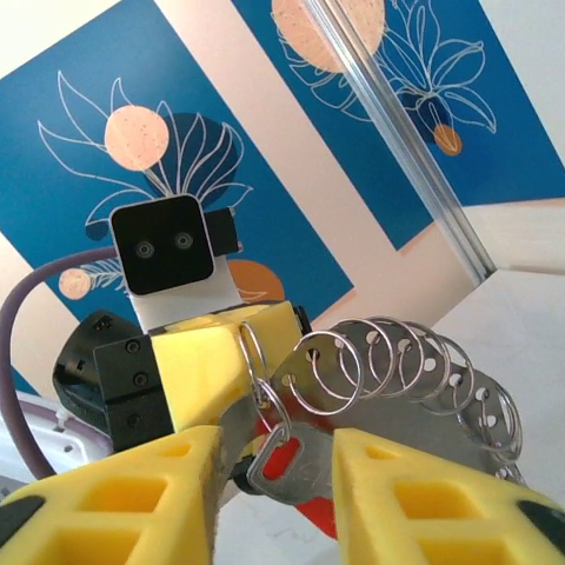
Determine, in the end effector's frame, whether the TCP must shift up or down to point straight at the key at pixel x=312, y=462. down
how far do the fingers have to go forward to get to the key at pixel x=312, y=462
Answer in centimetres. around 2.5 cm
